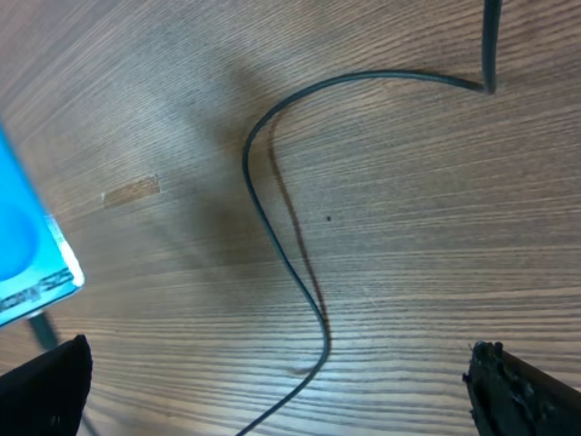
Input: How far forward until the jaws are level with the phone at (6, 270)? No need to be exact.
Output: 13 centimeters
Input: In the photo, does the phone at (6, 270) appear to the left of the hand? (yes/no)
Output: yes
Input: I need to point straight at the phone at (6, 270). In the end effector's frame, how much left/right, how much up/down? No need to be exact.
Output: 17 centimeters to the left / 6 centimeters down
